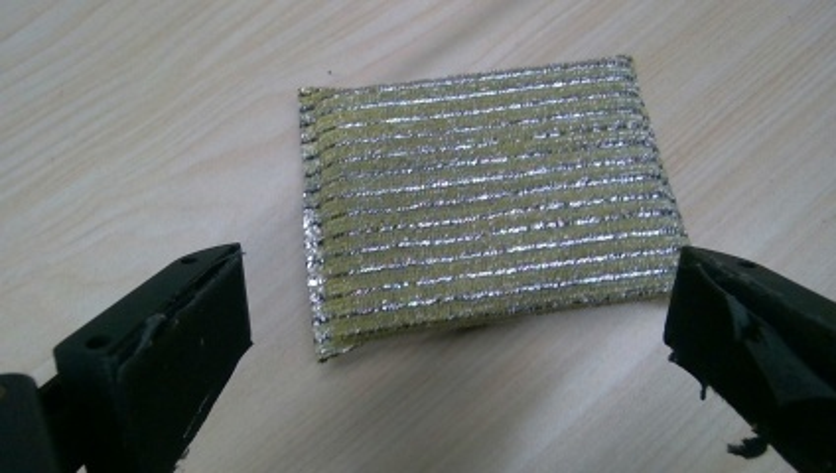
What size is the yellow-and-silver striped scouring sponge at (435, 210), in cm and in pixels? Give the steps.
Actual span ≈ 12.9 cm
Edges: (305, 224), (669, 187)
Span in pixels = √((669 - 305)² + (224 - 187)²) = 366 px
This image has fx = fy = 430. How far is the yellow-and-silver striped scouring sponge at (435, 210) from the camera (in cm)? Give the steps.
Distance from the camera = focal length · actual span / span in pixels = 430 · 12.9 / 366 = 15.2 cm
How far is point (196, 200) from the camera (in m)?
0.16
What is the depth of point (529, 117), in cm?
15.5
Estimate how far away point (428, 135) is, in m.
0.15
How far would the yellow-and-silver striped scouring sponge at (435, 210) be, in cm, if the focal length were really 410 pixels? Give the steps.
Distance from the camera = focal length · actual span / span in pixels = 410 · 12.9 / 366 = 14.5 cm
